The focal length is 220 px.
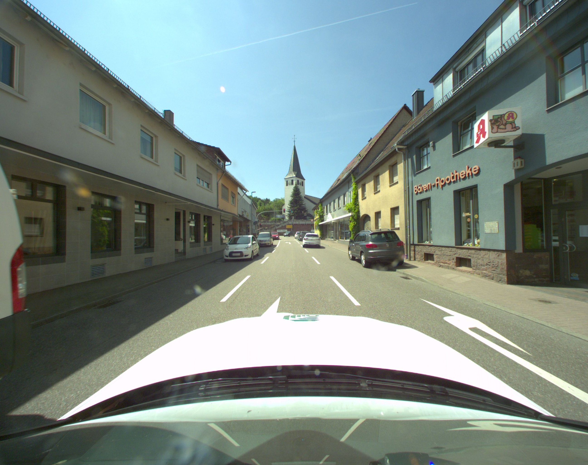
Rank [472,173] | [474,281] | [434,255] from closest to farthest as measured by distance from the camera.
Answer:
[474,281], [472,173], [434,255]

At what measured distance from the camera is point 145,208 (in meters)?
10.0

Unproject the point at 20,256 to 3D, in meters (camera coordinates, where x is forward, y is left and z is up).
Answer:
(1.92, 2.43, -0.22)

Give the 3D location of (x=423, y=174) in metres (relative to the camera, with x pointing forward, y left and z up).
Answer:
(10.25, -5.85, 2.63)

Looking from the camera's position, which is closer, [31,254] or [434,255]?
[31,254]

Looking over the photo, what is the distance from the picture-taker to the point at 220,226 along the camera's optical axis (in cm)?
1851

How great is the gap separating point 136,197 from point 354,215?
52.1 ft

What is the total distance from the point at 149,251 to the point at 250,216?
91.7 ft

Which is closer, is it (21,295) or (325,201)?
(21,295)

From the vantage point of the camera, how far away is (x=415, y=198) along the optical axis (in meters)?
10.9

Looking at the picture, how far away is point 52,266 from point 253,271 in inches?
266

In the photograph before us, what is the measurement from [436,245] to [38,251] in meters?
11.2

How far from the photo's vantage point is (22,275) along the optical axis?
1923 millimetres

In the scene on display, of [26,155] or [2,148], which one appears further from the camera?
[26,155]

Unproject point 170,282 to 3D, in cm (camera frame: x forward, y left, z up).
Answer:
(729, 423, -168)

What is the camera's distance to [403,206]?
1213 centimetres

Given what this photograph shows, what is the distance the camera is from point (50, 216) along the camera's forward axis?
7.15ft

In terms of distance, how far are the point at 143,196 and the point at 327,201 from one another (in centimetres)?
2674

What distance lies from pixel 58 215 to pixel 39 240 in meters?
0.31

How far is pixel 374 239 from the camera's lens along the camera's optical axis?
962cm

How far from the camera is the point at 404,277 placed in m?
7.97

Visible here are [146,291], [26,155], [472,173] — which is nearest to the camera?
[26,155]

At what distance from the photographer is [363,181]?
18313 mm
